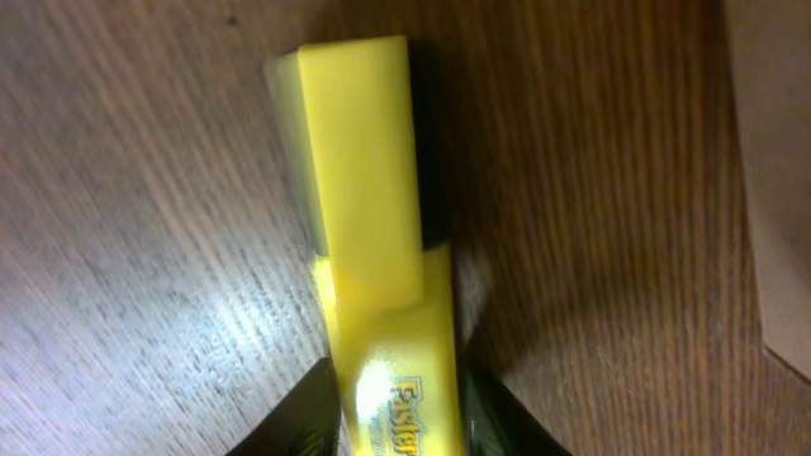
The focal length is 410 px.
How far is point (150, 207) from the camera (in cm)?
8.4
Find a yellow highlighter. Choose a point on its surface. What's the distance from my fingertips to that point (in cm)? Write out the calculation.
Where the fingertips would meet: at (400, 377), depth ≈ 9.5 cm
Yellow highlighter: at (382, 265), depth ≈ 6.9 cm
Forward = object depth - fingertip depth = 6.9 - 9.5 = -2.6 cm
Right of the fingertips ≈ -0.3 cm
Down from the fingertips ≈ -2.8 cm
Distance = sqrt(forward^2 + right^2 + down^2) = sqrt((-2.6)^2 + (-0.3)^2 + (-2.8)^2) = 3.8 cm
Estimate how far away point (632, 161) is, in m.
0.077
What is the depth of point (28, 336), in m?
0.097
